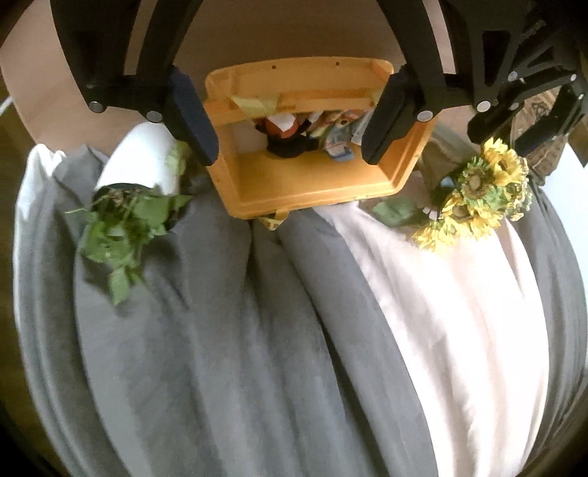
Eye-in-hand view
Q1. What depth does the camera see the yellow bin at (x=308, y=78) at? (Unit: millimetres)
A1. 243

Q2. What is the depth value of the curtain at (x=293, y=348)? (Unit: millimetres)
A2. 297

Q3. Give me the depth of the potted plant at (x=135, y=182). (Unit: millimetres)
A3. 225

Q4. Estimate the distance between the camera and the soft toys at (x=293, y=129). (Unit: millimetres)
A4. 278

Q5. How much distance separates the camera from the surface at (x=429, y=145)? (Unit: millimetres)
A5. 338

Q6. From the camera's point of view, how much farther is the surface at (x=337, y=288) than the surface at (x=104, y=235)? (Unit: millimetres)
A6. 151

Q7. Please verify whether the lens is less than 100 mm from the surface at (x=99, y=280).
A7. nope

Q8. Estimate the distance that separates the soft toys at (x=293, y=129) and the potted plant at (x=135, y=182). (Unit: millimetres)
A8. 213

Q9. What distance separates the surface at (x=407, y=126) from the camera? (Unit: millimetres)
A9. 76

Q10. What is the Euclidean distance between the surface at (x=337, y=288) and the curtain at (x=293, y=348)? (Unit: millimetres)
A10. 116

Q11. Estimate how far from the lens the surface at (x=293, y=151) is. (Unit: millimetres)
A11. 337

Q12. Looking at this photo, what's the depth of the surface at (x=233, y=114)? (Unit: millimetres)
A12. 190

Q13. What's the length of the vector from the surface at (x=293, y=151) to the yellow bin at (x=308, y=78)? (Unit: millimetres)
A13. 120

